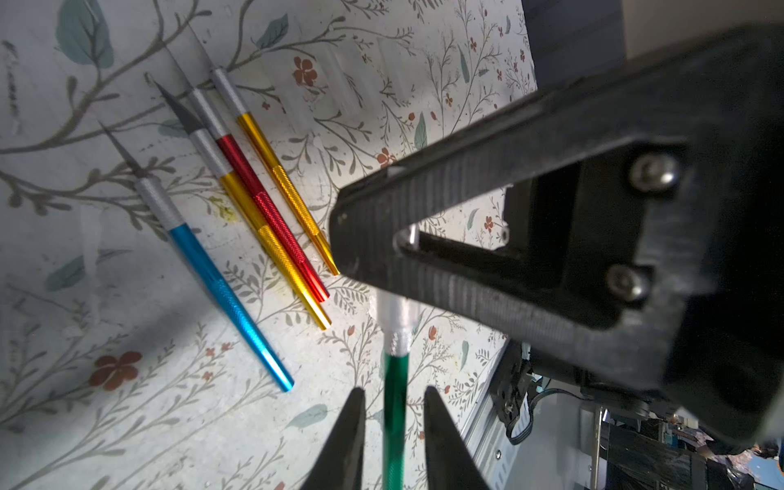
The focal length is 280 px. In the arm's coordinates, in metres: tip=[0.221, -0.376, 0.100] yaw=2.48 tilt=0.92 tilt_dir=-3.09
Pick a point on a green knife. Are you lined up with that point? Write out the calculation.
Green knife: pixel (395, 373)
Where the gripper would land if lowered straight down: (291, 352)
Gap right in the picture ≈ -0.010 m (measured parallel to the ground, though from here the point appears right of the landing spot)
Gap up in the picture ≈ 0.013 m (measured parallel to the ground, though from here the point appears below the landing spot)
Picture right, in the arm's axes = (cos(yaw), sin(yaw)) = (cos(2.48), sin(2.48)) = (-0.789, 0.614)
Picture up, in the arm's axes = (-sin(yaw), cos(yaw)) = (-0.614, -0.789)
Move = gap right × picture right + gap up × picture up = -0.010 × (-0.789, 0.614) + 0.013 × (-0.614, -0.789) = (0.000, -0.016) m
Target = tip + move = (0.221, -0.376) + (0.000, -0.016) = (0.221, -0.392) m
Distance to move = √(0.000² + (-0.016)²) = 0.016 m
Lined up (within 0.02 m)? 0.016 < 0.02, so yes
